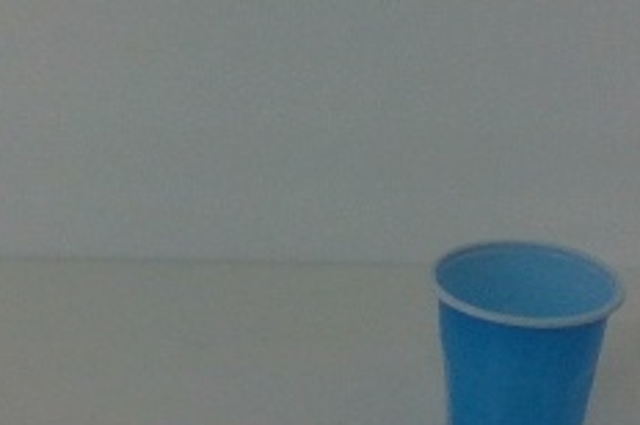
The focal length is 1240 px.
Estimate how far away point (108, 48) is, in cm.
62.1
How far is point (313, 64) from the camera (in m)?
0.625
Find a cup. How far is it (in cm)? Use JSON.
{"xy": [531, 293], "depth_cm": 49.3}
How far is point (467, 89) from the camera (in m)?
0.630
